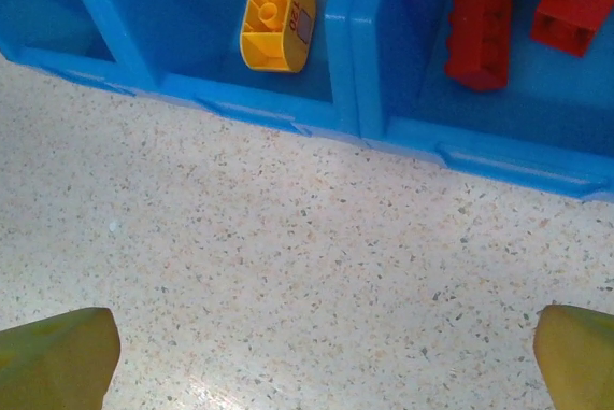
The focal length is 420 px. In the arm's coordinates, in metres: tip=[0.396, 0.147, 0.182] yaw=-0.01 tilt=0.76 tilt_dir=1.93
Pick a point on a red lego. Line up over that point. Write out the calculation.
Red lego: pixel (569, 22)
Spot straight below the gripper: (418, 293)
Gap right in the picture ≈ 0.090 m
Gap up in the picture ≈ 0.135 m
Picture right, in the arm's axes = (cos(yaw), sin(yaw)) = (cos(-0.01), sin(-0.01)) = (1.000, -0.010)
Picture up, in the arm's axes = (-sin(yaw), cos(yaw)) = (0.010, 1.000)
Move = gap right × picture right + gap up × picture up = 0.090 × (1.000, -0.010) + 0.135 × (0.010, 1.000) = (0.091, 0.134) m
Goal = tip + move = (0.396, 0.147) + (0.091, 0.134) = (0.487, 0.281) m
Length of the move = √(0.091² + 0.134²) = 0.162 m
Lined up already (within 0.02 m)? 0.162 ≥ 0.02, so no
